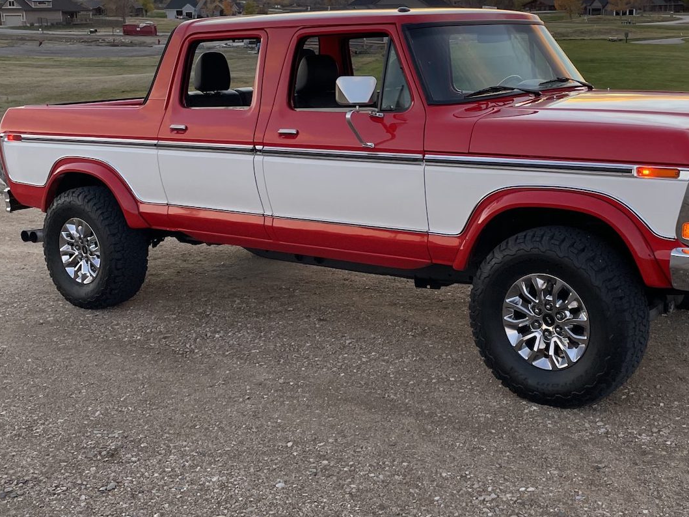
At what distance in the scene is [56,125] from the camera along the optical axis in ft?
24.7

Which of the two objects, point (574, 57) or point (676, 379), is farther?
point (574, 57)

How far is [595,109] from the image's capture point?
16.8 ft

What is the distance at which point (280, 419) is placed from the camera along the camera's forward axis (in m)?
5.42

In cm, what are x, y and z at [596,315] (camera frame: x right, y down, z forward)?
(144, 32, 491)

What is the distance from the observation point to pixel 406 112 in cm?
541

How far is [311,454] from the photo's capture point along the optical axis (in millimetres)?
4958

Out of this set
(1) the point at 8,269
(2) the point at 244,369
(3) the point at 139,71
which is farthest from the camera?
(3) the point at 139,71

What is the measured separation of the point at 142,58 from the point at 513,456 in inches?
2460

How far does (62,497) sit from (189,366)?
174 centimetres

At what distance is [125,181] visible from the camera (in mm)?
7168

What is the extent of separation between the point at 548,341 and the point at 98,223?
3904mm

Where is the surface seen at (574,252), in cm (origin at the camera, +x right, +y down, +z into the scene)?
(131, -3, 490)

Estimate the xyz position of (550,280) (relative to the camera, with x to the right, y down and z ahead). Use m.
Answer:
(1.22, 0.13, 5.10)

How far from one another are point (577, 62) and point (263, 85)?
163 ft

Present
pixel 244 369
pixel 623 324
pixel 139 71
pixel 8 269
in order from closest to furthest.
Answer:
pixel 623 324 < pixel 244 369 < pixel 8 269 < pixel 139 71

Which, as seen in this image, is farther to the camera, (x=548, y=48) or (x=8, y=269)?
(x=8, y=269)

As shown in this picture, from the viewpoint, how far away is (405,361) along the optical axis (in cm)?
619

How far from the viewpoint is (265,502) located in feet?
14.8

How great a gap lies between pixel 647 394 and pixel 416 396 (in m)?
1.46

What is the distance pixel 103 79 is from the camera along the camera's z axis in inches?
1842

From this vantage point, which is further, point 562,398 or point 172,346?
point 172,346

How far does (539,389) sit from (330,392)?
1360 millimetres
